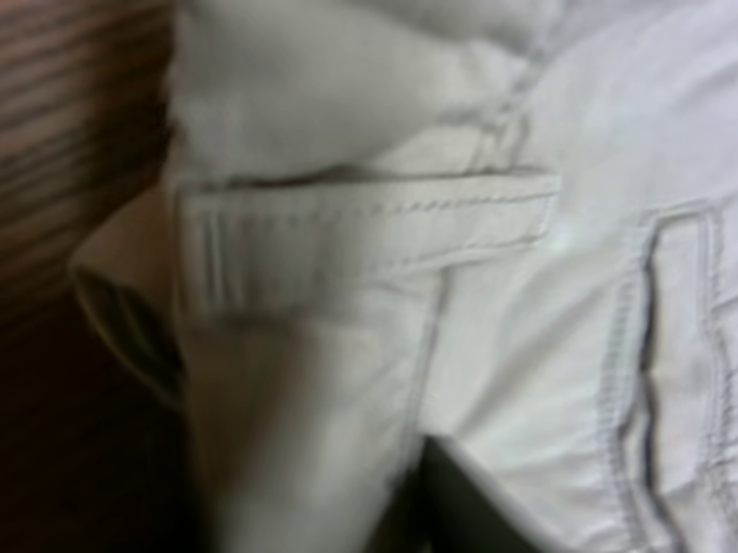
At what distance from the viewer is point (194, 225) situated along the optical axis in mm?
88

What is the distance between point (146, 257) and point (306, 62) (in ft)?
0.17

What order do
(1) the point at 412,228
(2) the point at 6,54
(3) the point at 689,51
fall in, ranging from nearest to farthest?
(2) the point at 6,54 < (1) the point at 412,228 < (3) the point at 689,51

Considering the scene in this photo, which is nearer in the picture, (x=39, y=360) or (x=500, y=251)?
(x=39, y=360)

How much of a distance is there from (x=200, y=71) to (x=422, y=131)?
0.05 metres

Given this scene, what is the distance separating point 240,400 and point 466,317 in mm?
56

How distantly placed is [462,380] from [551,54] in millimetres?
85

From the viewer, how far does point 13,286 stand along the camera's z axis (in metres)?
0.08

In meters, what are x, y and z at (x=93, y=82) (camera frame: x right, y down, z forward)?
(-0.049, -0.034, 0.086)

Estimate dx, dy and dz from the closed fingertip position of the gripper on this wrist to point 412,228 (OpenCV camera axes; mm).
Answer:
(15, -45, 15)

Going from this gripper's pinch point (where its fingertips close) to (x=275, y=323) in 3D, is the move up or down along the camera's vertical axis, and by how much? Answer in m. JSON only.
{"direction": "up", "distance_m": 0.025}

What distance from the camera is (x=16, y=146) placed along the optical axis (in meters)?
0.08

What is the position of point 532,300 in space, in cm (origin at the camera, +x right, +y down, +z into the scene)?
(4.1, 0.6, 12.7)

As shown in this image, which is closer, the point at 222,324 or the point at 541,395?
the point at 222,324

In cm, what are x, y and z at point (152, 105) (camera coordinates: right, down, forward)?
(-4.0, -3.2, 9.0)

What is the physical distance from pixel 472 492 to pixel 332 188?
6.1cm

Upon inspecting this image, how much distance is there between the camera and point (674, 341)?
0.487ft

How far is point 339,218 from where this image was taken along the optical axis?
10.1 centimetres

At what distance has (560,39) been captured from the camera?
0.13 meters

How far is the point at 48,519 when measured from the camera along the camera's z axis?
0.08 metres

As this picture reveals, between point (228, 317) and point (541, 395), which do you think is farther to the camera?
point (541, 395)

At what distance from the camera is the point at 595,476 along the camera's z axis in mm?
136

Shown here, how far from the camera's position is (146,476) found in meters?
0.09

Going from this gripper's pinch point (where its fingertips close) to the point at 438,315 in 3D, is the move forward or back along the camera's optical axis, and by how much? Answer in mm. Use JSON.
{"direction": "forward", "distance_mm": 20}

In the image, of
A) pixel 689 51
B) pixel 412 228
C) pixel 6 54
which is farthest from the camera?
pixel 689 51

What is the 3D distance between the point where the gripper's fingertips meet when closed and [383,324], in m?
0.03

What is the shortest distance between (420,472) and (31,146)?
90 mm
